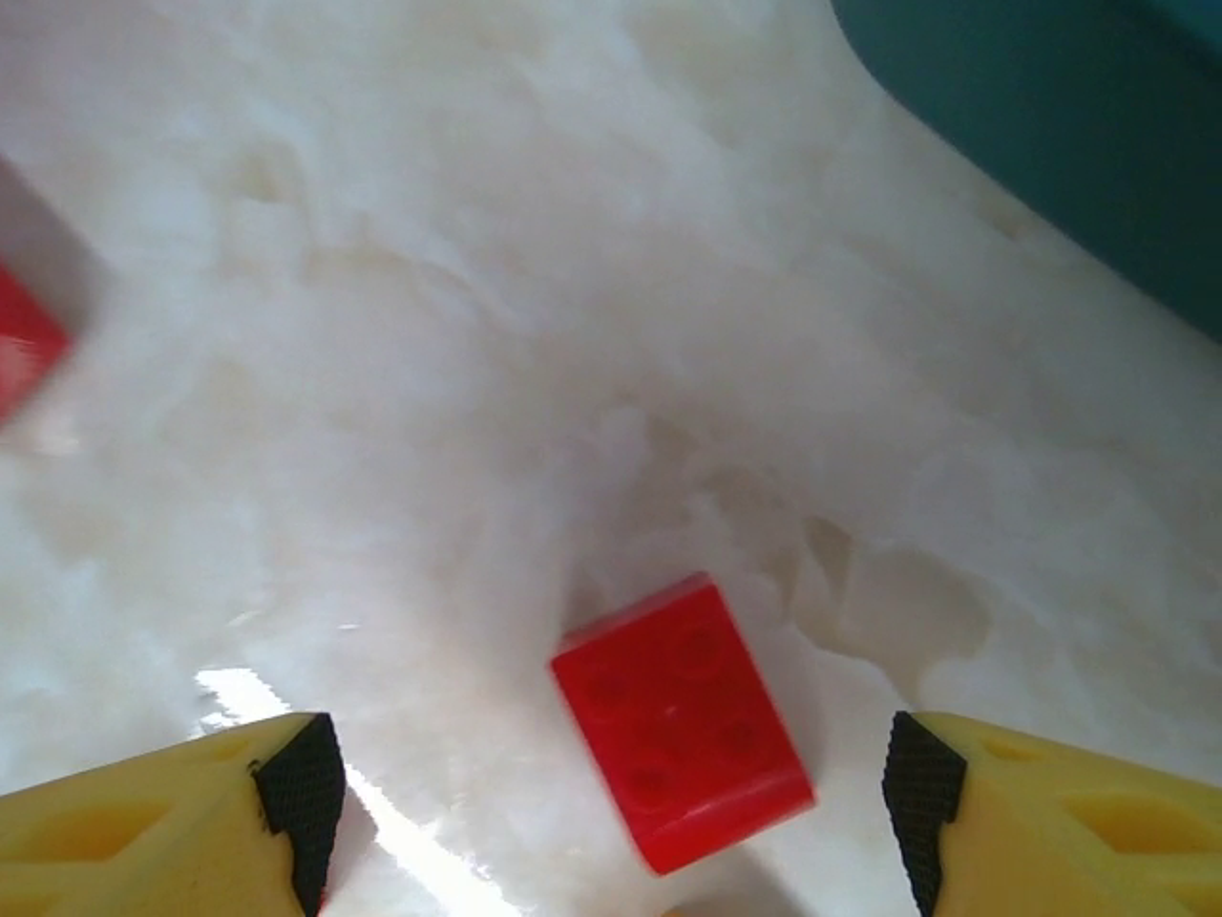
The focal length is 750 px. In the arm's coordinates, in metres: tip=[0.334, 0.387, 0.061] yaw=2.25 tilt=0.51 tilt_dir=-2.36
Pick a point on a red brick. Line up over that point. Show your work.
Red brick: at (680, 723)
Going straight down, the gripper lands at: (625, 689)
Gap right in the picture ≈ 0.008 m
Gap up in the picture ≈ -0.006 m
Picture right, in the arm's axes = (cos(yaw), sin(yaw)) = (cos(2.25), sin(2.25)) = (-0.628, 0.778)
Picture up, in the arm's axes = (-sin(yaw), cos(yaw)) = (-0.778, -0.628)
Move = gap right · picture right + gap up · picture up = 0.008 · (-0.628, 0.778) + (-0.006) · (-0.778, -0.628) = (0.000, 0.010) m
Target = tip + move = (0.334, 0.387) + (0.000, 0.010) = (0.334, 0.397) m
Length of the move = √(0.000² + 0.010²) = 0.010 m
Already lined up (within 0.02 m)? 0.010 < 0.02, so yes
